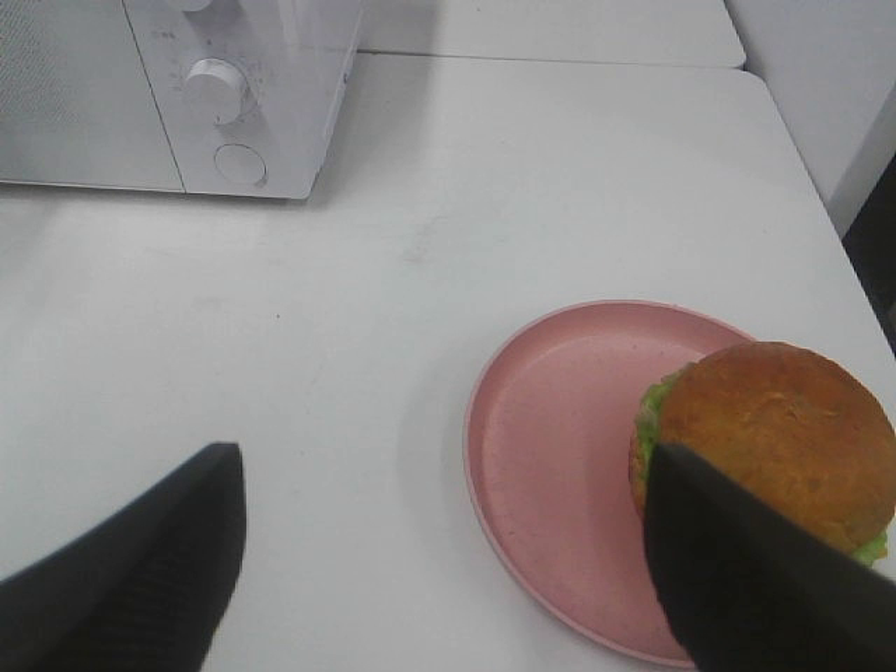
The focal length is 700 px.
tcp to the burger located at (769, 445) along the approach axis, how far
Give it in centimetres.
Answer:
13.3 centimetres
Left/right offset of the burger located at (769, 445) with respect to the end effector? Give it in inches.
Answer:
Right 5.0 inches
